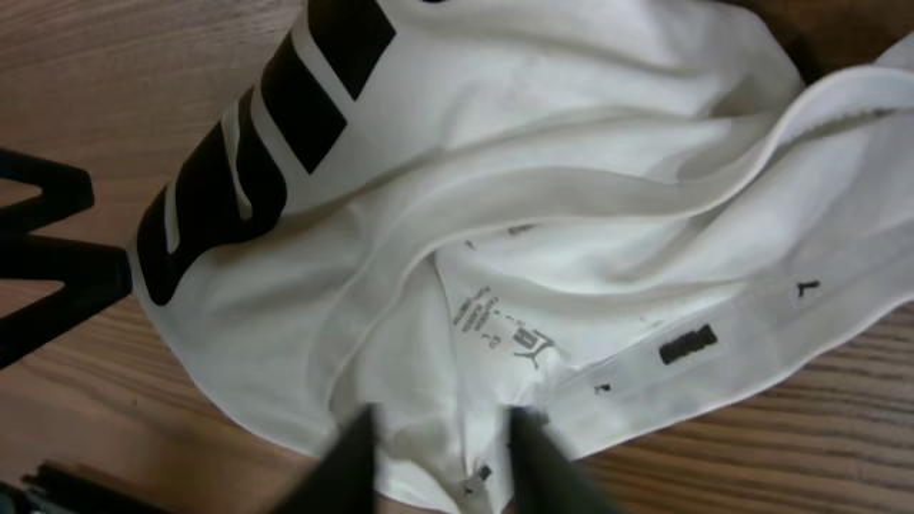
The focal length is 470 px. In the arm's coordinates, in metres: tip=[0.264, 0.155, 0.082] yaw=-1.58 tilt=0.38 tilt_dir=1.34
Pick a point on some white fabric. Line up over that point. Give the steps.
White fabric: at (620, 187)
Where the gripper would land: (507, 328)
Gap right in the image: about 0.026 m
Gap up in the image: about 0.045 m
Image right, in the arm's axes = (cos(yaw), sin(yaw)) = (cos(-1.58), sin(-1.58)) = (-0.009, -1.000)
Image up, in the arm's axes = (-sin(yaw), cos(yaw)) = (1.000, -0.009)
Move = gap right * image right + gap up * image up = 0.026 * (-0.009, -1.000) + 0.045 * (1.000, -0.009) = (0.045, -0.026) m
New position = tip + move = (0.264, 0.155) + (0.045, -0.026) = (0.309, 0.129) m
Distance to move = sqrt(0.045^2 + (-0.026)^2) = 0.052 m
Lined up before moving (within 0.02 m)? 0.052 >= 0.02, so no
